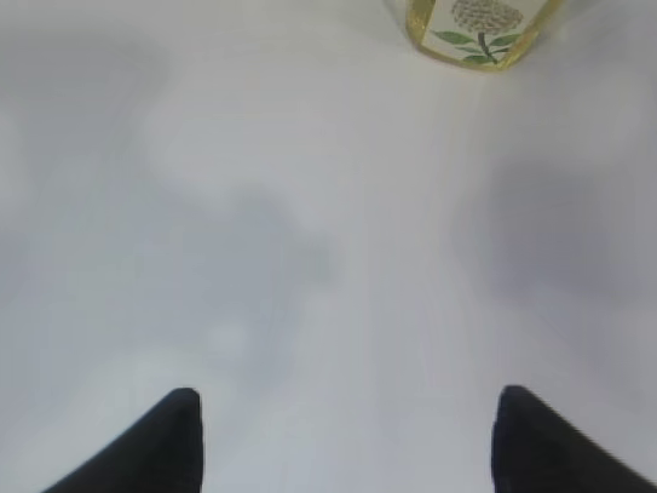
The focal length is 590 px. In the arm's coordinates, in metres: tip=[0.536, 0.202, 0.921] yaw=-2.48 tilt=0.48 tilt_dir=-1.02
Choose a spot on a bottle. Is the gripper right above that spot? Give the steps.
Bottle: at (484, 35)
Going straight down, the gripper lands at: (325, 376)
Offset right in the image ≈ 0.065 m
Offset up in the image ≈ 0.146 m
Image right, in the arm's axes = (cos(yaw), sin(yaw)) = (cos(-2.48), sin(-2.48)) = (-0.789, -0.614)
Image up, in the arm's axes = (-sin(yaw), cos(yaw)) = (0.614, -0.789)
Move = offset right × image right + offset up × image up = 0.065 × (-0.789, -0.614) + 0.146 × (0.614, -0.789) = (0.038, -0.155) m
New position = tip + move = (0.536, 0.202) + (0.038, -0.155) = (0.574, 0.047) m
Length of the move = √(0.038² + (-0.155)²) = 0.160 m
Lined up (within 0.02 m)? 0.160 ≥ 0.02, so no
